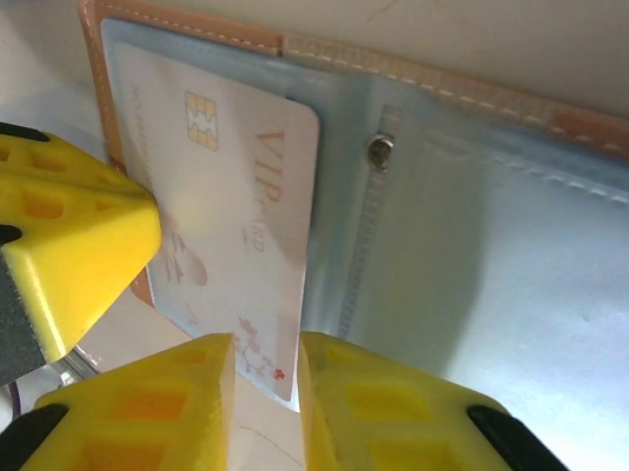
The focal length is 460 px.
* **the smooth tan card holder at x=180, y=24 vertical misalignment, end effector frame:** Up: 6.0 centimeters.
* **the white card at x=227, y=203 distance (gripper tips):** 3.3 centimeters.
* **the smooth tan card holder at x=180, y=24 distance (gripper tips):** 7.0 centimeters.
